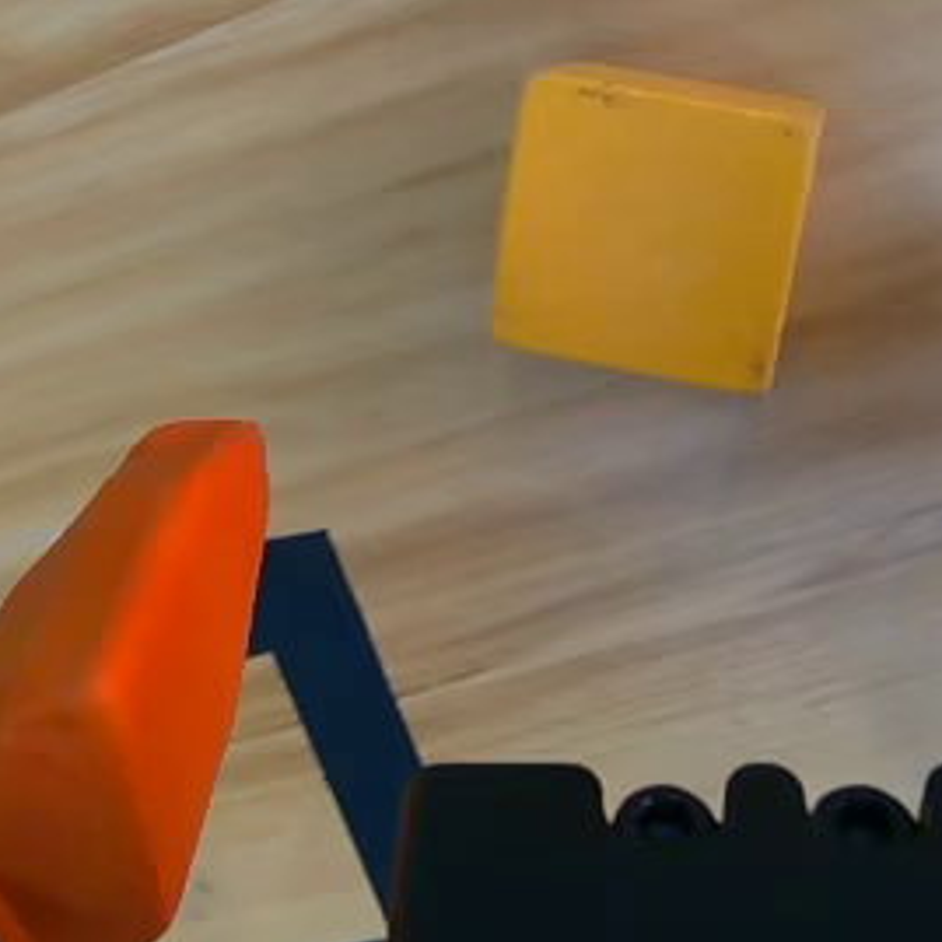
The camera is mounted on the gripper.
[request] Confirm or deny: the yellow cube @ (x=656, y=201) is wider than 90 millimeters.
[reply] nope
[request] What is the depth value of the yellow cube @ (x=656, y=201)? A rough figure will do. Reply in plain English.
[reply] Along the camera's viewing axis, the yellow cube @ (x=656, y=201) is 18 centimeters out.
